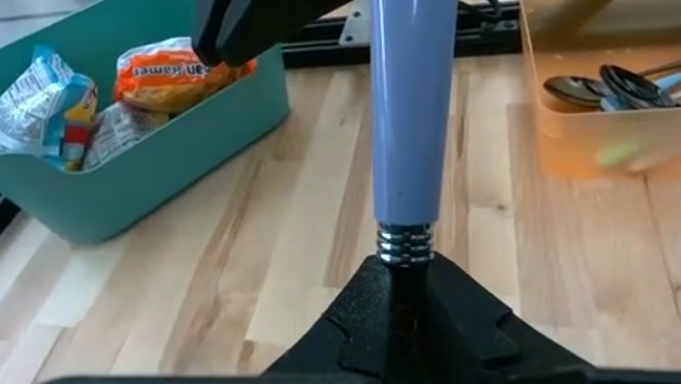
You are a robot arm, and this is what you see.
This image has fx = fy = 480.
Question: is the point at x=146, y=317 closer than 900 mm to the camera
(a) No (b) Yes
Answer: (b)

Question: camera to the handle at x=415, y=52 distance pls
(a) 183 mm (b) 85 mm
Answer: (b)

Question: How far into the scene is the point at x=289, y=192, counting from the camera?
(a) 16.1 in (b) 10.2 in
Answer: (a)

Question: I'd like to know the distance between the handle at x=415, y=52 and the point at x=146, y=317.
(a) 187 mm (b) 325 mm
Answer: (b)

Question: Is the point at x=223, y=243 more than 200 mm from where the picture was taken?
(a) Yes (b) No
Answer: (a)

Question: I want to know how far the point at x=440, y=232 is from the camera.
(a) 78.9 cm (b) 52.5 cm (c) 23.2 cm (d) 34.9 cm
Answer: (d)

